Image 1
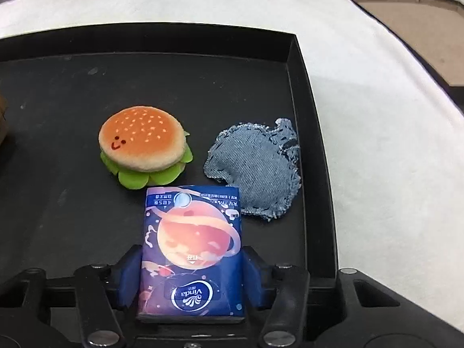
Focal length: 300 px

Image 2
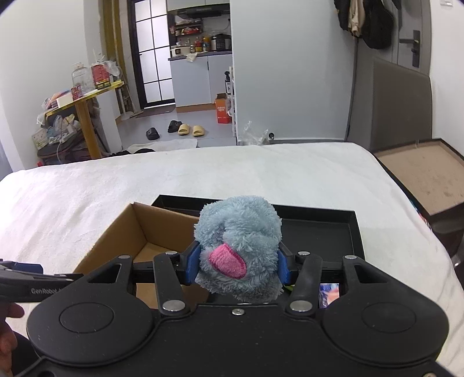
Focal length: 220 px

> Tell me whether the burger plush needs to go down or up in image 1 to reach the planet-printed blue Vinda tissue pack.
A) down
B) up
A
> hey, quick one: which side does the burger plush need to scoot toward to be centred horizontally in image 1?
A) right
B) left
A
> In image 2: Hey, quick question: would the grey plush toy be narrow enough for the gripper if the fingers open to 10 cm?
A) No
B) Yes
B
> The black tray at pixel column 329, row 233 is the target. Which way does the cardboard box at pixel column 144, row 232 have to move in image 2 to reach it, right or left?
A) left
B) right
B
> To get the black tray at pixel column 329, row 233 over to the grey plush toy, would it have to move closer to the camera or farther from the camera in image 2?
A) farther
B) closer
B
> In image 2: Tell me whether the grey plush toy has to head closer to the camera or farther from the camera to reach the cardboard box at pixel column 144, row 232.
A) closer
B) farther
B
